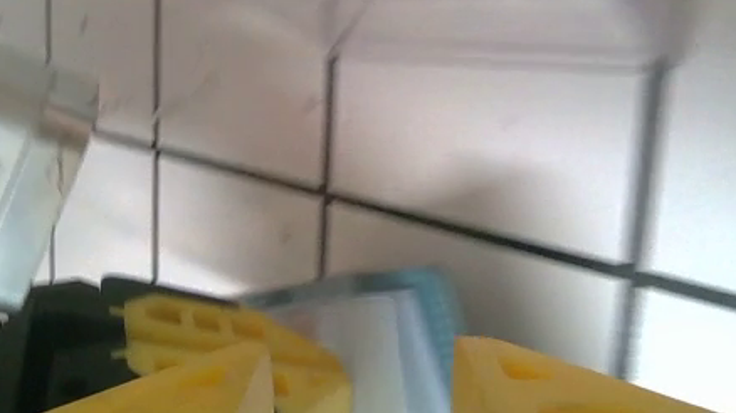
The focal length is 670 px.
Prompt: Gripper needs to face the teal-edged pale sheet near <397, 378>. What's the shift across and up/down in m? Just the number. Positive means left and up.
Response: [-0.012, -0.066]

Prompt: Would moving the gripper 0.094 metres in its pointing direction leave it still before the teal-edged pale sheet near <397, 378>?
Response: no

